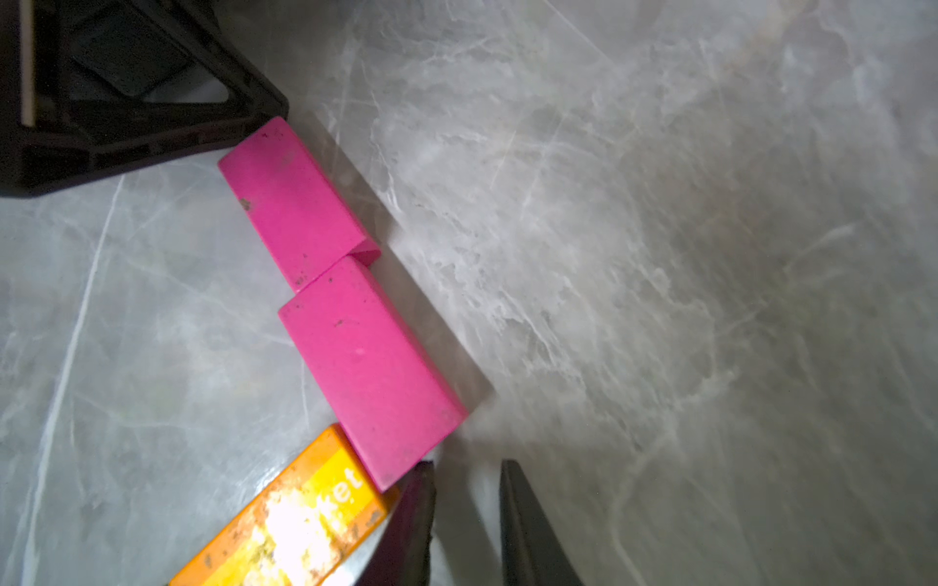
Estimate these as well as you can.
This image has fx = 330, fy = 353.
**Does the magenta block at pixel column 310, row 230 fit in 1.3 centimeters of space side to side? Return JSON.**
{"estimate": false}

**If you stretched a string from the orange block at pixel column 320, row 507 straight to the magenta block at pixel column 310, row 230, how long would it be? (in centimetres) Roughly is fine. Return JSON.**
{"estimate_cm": 8}

